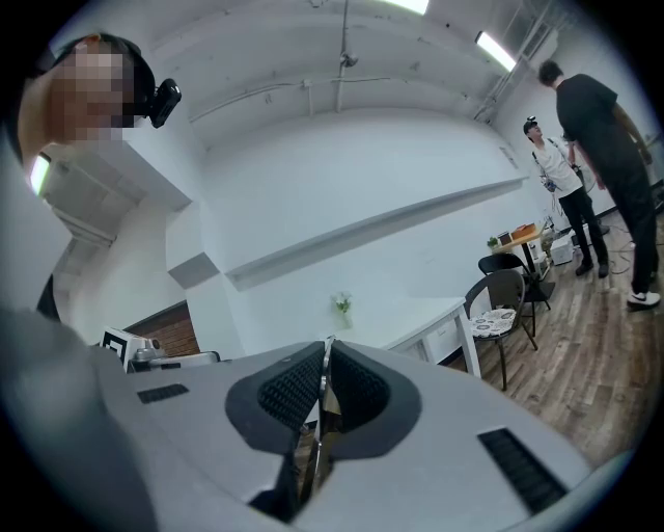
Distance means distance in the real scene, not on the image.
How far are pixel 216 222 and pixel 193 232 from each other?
246 mm

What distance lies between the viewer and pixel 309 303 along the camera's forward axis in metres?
1.208

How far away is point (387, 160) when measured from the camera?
4.496 ft

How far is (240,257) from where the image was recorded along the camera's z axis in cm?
110.2

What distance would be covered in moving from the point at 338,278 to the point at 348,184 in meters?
0.819

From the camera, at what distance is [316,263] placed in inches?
50.34

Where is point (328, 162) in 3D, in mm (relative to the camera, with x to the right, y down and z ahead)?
(-36, -958, 1329)

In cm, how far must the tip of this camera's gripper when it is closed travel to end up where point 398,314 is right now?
98.0

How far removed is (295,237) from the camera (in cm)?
114.9

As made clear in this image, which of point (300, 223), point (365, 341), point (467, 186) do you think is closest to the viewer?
point (365, 341)

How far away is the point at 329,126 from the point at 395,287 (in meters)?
1.899

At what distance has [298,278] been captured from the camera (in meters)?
1.247

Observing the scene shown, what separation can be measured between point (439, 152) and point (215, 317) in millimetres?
2877

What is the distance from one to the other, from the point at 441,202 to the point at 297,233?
1.574 m

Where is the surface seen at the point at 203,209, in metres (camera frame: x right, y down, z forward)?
(-1.080, -0.460, 1.062)

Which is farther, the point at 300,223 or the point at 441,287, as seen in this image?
the point at 441,287

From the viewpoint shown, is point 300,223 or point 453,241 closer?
point 300,223

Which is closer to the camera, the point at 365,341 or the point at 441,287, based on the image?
the point at 365,341

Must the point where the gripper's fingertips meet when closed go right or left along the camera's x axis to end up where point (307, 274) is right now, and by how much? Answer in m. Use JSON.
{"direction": "left", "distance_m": 0.193}

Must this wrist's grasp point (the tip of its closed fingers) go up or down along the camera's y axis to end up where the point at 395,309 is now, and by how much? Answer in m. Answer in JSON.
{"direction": "down", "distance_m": 0.283}

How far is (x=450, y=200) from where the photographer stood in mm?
1474

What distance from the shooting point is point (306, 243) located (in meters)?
1.214

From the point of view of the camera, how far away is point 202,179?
125.7 centimetres

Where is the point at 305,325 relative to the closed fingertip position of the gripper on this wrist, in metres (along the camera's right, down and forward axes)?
(-0.202, 0.430, 1.063)

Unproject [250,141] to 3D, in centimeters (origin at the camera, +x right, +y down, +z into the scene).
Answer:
(-92.3, -138.1, 138.6)

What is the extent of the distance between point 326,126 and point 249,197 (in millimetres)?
1244

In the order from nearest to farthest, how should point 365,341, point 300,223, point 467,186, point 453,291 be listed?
1. point 365,341
2. point 300,223
3. point 453,291
4. point 467,186
